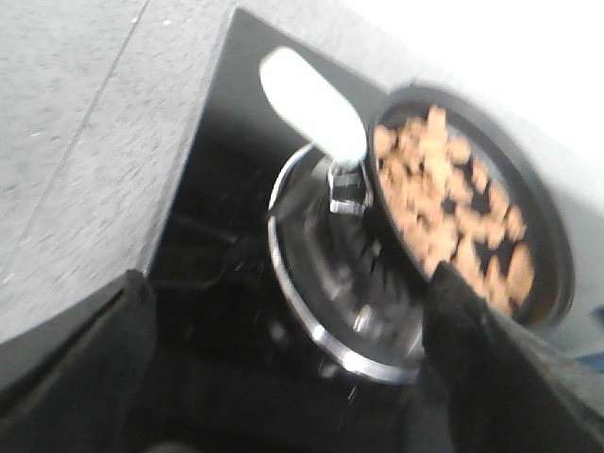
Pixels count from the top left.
What's the depth to point x=344, y=399, in mm? Roughly is fine. Tell me briefly.
Answer:
Along the camera's viewing axis, point x=344, y=399 is 273 millimeters out.
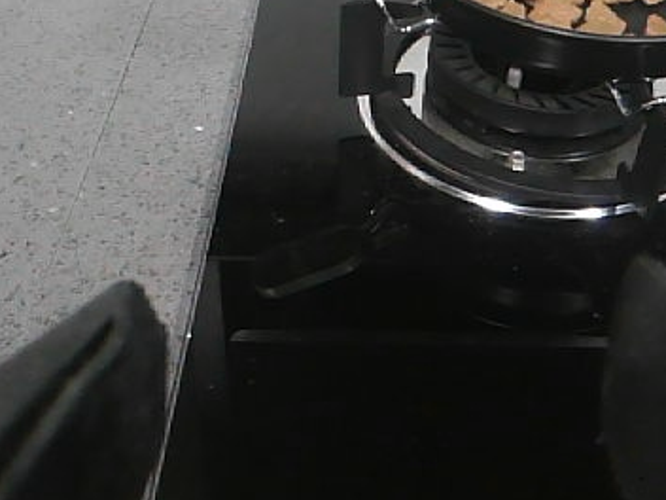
What's the depth to point x=651, y=180, in mm? Roughly is fine. Tell me briefly.
Answer:
Along the camera's viewing axis, point x=651, y=180 is 379 millimeters out.
